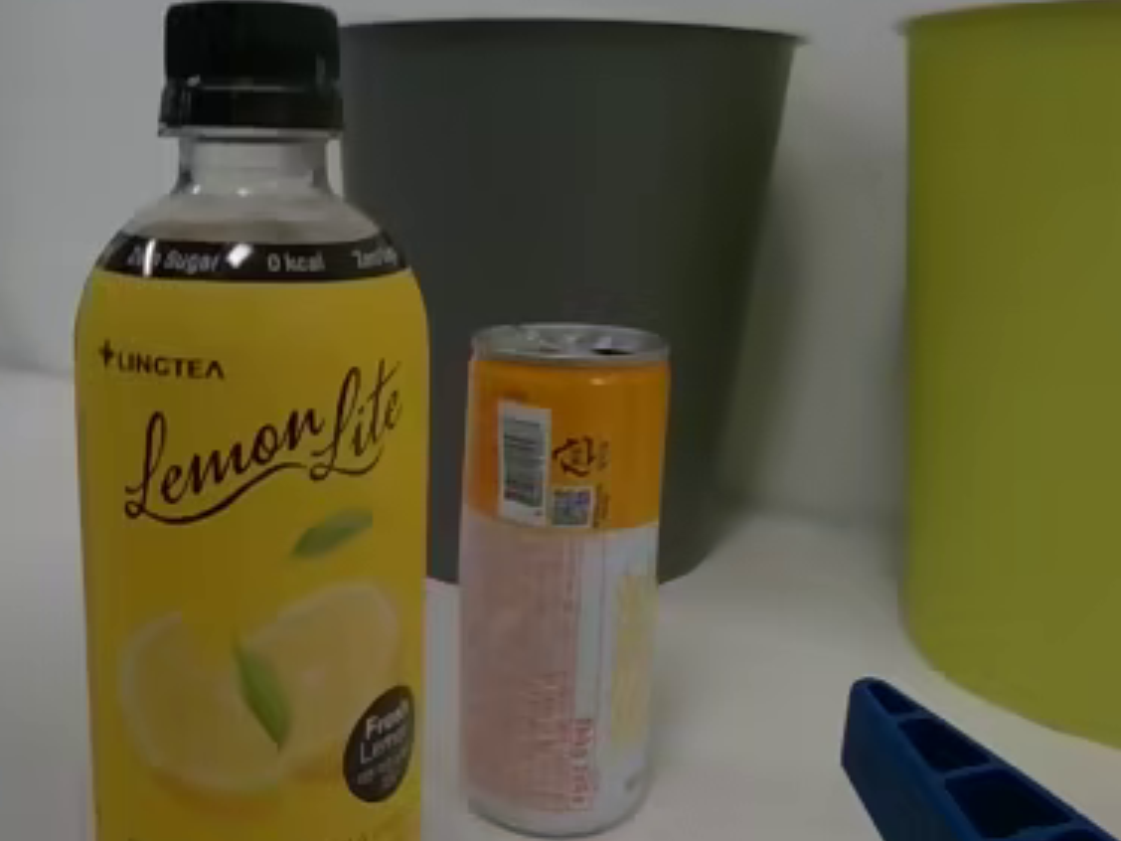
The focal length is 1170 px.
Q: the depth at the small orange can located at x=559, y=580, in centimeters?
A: 29.6 centimeters
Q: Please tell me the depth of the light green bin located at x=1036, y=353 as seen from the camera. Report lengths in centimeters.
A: 36.2 centimeters
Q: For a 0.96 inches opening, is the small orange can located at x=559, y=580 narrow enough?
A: no
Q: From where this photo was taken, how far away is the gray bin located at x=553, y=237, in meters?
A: 0.442 meters
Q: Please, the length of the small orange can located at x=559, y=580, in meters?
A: 0.137 meters
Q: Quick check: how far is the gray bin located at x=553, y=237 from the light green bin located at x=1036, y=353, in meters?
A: 0.169 meters
